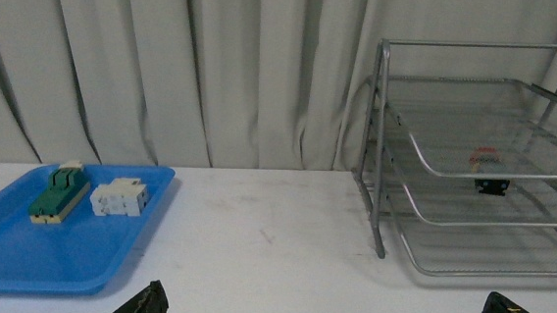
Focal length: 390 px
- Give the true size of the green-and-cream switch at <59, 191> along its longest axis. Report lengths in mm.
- Roughly 121 millimetres.
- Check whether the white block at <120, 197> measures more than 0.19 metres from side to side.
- Nope.
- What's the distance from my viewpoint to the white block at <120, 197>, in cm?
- Roughly 59.1 centimetres.
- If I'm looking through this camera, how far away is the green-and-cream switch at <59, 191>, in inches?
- Roughly 24.2 inches.
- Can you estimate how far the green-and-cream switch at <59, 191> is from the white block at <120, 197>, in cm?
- Roughly 10.9 centimetres.
